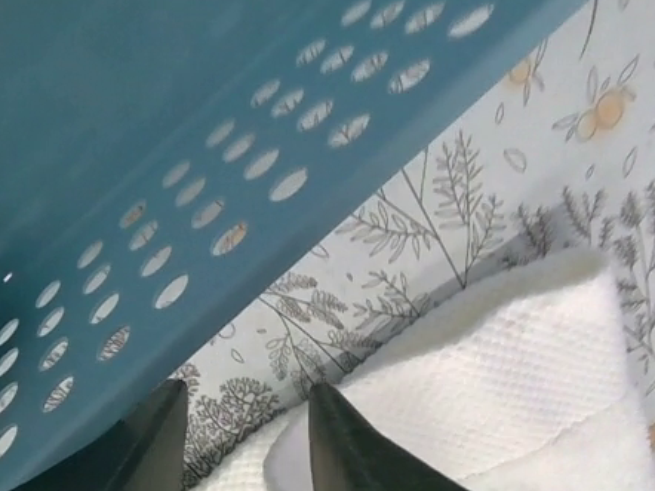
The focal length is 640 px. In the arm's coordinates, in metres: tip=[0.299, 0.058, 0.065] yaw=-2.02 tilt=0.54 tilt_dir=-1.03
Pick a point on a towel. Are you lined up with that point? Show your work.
Towel: at (516, 381)
Going straight down, the gripper lands at: (191, 300)
Error right in the image ≈ 0.112 m
Error up in the image ≈ -0.037 m
Image right, in the arm's axes = (cos(yaw), sin(yaw)) = (cos(-2.02), sin(-2.02)) = (-0.434, -0.901)
Image up, in the arm's axes = (-sin(yaw), cos(yaw)) = (0.901, -0.434)
Move = error right * image right + error up * image up = 0.112 * (-0.434, -0.901) + (-0.037) * (0.901, -0.434) = (-0.082, -0.085) m
New position = tip + move = (0.299, 0.058) + (-0.082, -0.085) = (0.217, -0.027) m
Length of the move = sqrt((-0.082)^2 + (-0.085)^2) = 0.118 m
Lined up (within 0.02 m)? 0.118 >= 0.02, so no
